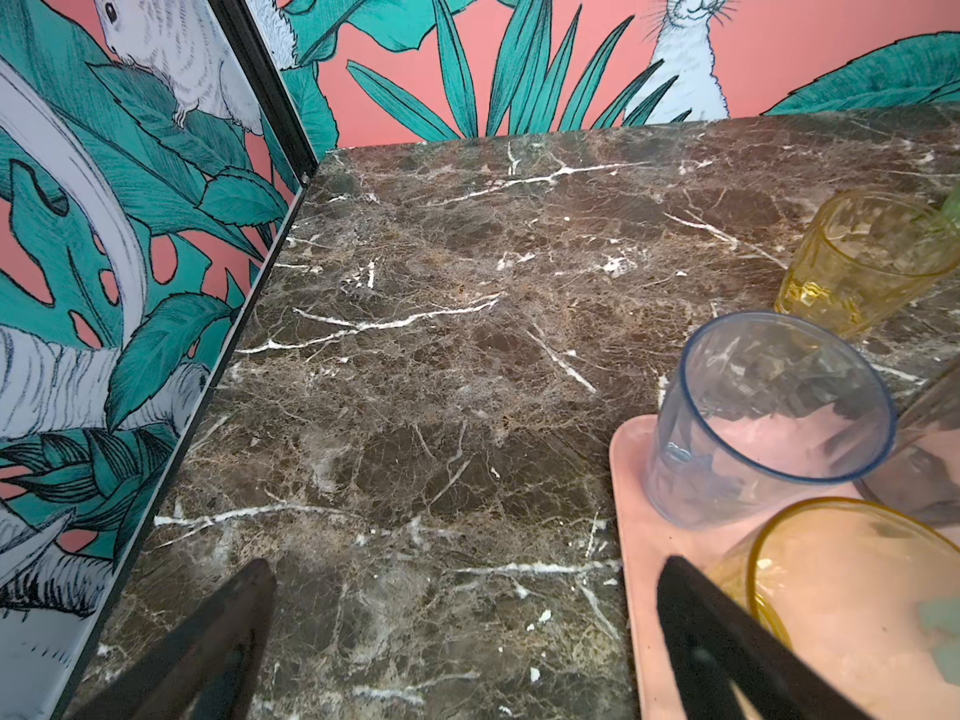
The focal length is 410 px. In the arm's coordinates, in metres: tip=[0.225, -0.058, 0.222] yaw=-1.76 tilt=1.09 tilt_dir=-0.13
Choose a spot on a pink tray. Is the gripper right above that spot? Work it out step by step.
Pink tray: pixel (651, 538)
Going straight down, the gripper lands at: (495, 630)
Offset right in the image ≈ 0.112 m
Offset up in the image ≈ 0.048 m
Image right, in the arm's axes = (cos(yaw), sin(yaw)) = (cos(-1.76), sin(-1.76)) = (-0.188, -0.982)
Image up, in the arm's axes = (-sin(yaw), cos(yaw)) = (0.982, -0.188)
Move = offset right × image right + offset up × image up = 0.112 × (-0.188, -0.982) + 0.048 × (0.982, -0.188) = (0.026, -0.119) m
New position = tip + move = (0.225, -0.058) + (0.026, -0.119) = (0.251, -0.177) m
Length of the move = √(0.026² + (-0.119)²) = 0.122 m
Lined up (within 0.02 m)? 0.122 ≥ 0.02, so no
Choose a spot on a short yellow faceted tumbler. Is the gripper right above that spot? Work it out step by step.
Short yellow faceted tumbler: pixel (835, 276)
Going straight down, the gripper lands at: (495, 630)
Offset right in the image ≈ 0.266 m
Offset up in the image ≈ 0.196 m
Image right, in the arm's axes = (cos(yaw), sin(yaw)) = (cos(-1.76), sin(-1.76)) = (-0.188, -0.982)
Image up, in the arm's axes = (-sin(yaw), cos(yaw)) = (0.982, -0.188)
Move = offset right × image right + offset up × image up = 0.266 × (-0.188, -0.982) + 0.196 × (0.982, -0.188) = (0.142, -0.298) m
New position = tip + move = (0.225, -0.058) + (0.142, -0.298) = (0.367, -0.356) m
Length of the move = √(0.142² + (-0.298)²) = 0.330 m
Lined up (within 0.02 m)? 0.330 ≥ 0.02, so no
